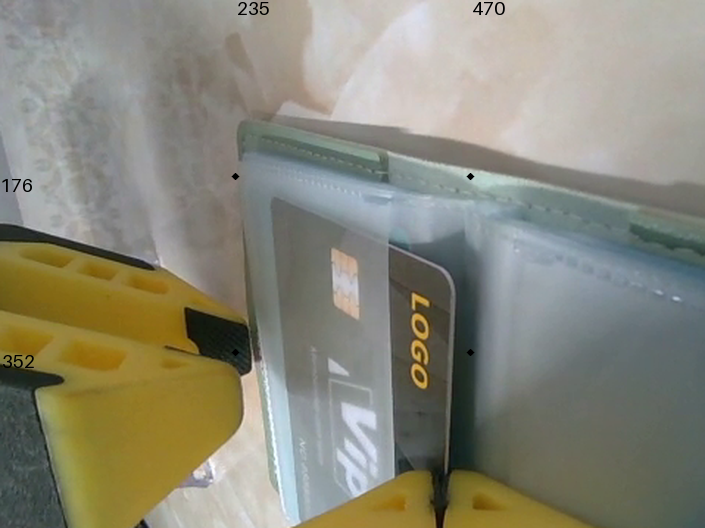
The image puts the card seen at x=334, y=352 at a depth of 0.113 m.
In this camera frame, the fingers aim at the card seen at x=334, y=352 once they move up.
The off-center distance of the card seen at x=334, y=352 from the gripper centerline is 0.021 m left.
